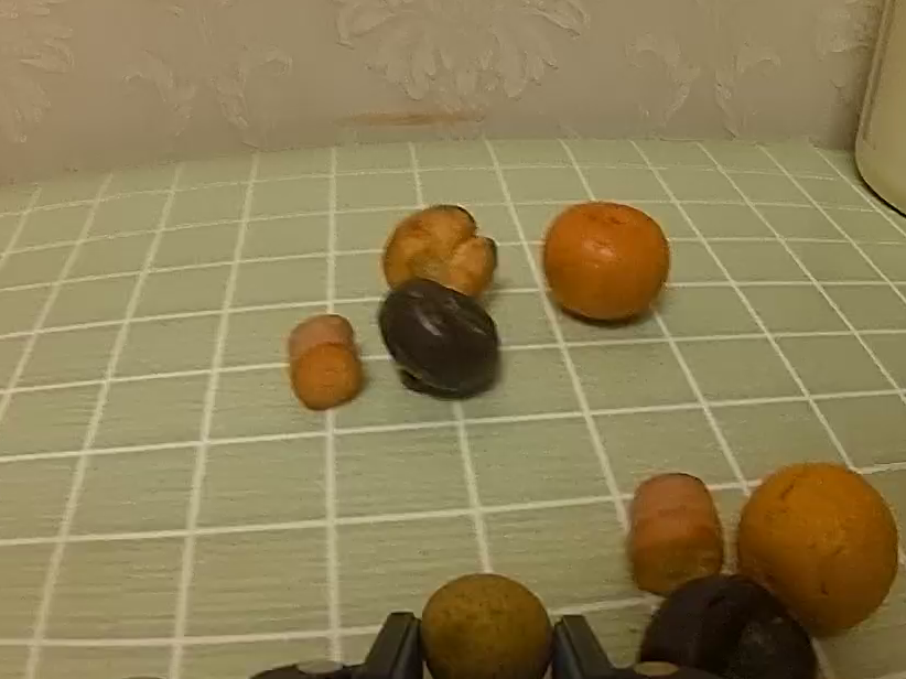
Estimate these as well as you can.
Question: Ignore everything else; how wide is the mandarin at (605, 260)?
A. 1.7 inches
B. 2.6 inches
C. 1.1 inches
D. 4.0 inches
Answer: A

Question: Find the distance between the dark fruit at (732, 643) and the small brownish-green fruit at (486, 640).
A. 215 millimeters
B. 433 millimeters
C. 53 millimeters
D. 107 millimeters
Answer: C

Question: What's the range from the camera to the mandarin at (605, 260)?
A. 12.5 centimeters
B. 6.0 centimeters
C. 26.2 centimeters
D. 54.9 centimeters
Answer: C

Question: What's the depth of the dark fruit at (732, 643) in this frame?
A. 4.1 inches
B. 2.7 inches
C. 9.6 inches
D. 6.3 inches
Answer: D

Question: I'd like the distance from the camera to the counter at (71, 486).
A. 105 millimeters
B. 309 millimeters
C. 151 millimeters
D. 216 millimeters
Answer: D

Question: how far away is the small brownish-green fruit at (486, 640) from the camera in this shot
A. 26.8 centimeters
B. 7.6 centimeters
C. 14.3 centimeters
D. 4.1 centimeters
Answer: C

